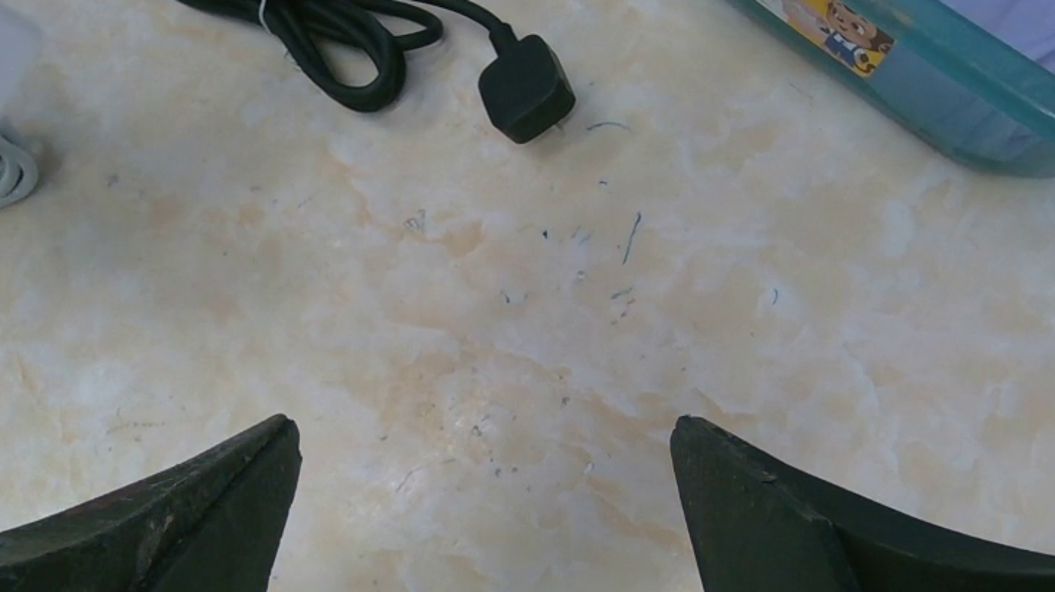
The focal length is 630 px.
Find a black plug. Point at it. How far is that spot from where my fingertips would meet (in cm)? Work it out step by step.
Where the fingertips would meet: pixel (488, 428), depth ≈ 14.9 cm
Black plug: pixel (524, 83), depth ≈ 26.1 cm
Forward = object depth − fingertip depth = 26.1 − 14.9 = 11.2 cm
Right of the fingertips ≈ 1.2 cm
Down from the fingertips ≈ -12.8 cm
Total distance = √(forward² + right² + down²) = √(11.2² + 1.2² + (-12.8)²) = 17.1 cm
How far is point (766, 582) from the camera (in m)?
0.099
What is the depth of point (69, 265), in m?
0.328
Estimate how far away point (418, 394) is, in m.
0.287
